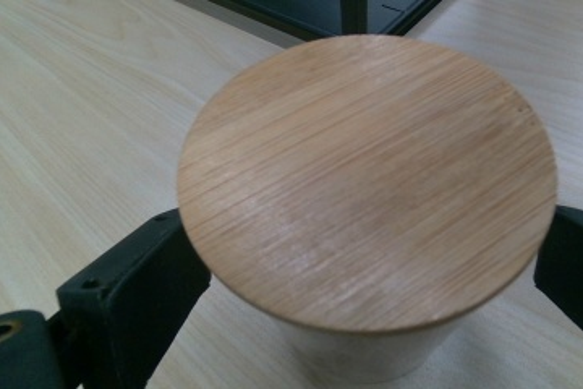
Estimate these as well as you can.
(1) How far does the round wooden lid lie from the point of view of this shot, in centimeters? Number only.
Solution: 6.0
(2) Any idea how wide the round wooden lid is, in centimeters? Number only.
Solution: 6.3
